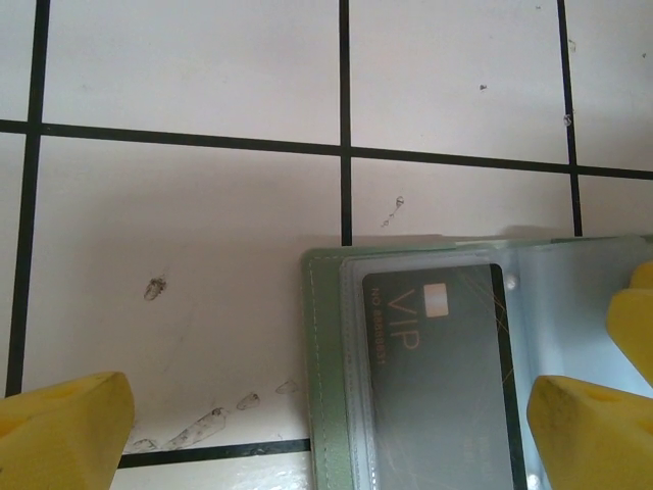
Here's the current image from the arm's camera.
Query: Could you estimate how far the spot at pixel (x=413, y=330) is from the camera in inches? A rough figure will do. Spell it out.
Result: Five inches
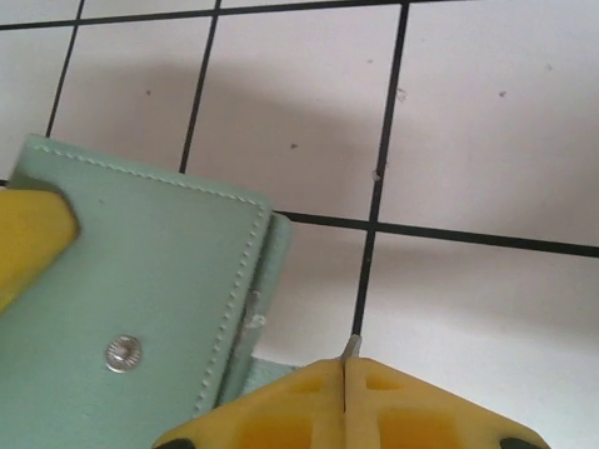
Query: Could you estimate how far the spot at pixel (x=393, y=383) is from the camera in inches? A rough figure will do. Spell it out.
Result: Three inches
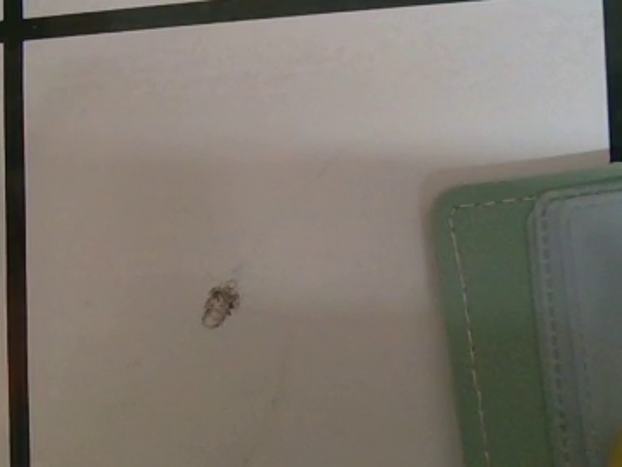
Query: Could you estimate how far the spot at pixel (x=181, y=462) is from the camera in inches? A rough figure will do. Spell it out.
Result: Four inches
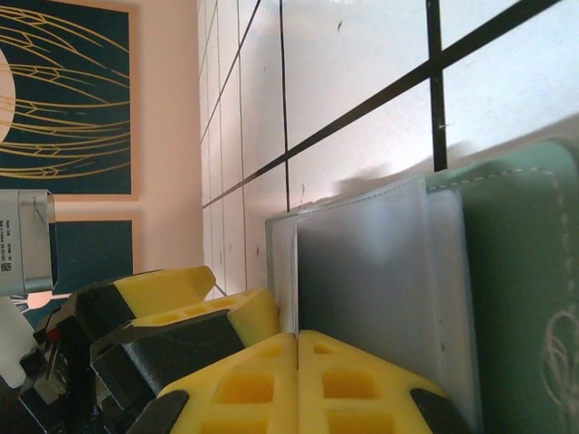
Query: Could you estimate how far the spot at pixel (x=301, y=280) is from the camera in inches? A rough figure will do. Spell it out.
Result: Five inches
